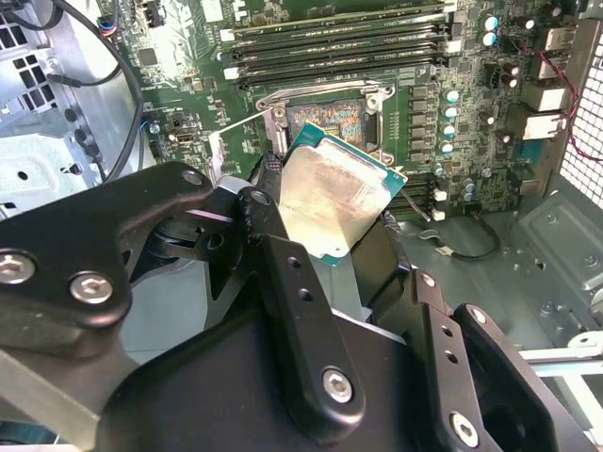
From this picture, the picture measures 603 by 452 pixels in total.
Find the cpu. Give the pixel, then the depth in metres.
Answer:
[335, 198], 0.141 metres

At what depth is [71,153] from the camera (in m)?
0.220

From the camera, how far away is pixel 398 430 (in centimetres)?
6.8

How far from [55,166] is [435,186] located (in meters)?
0.270

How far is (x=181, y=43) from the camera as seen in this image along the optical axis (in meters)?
0.257

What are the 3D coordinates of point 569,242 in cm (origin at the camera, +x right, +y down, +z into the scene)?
(17.4, 1.2, 23.8)

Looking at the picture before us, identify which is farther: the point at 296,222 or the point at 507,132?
the point at 507,132

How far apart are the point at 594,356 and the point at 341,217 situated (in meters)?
0.185

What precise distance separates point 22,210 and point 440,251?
30.4 cm

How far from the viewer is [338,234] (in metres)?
0.149

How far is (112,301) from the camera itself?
6.1 centimetres

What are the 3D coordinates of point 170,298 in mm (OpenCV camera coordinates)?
(-103, 59, 296)

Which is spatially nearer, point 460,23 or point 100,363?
point 100,363

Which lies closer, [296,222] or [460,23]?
[296,222]

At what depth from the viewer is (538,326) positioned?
0.231m

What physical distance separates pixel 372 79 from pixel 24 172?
0.235 metres

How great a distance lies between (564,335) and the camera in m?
0.213

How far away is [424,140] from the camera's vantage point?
293 millimetres
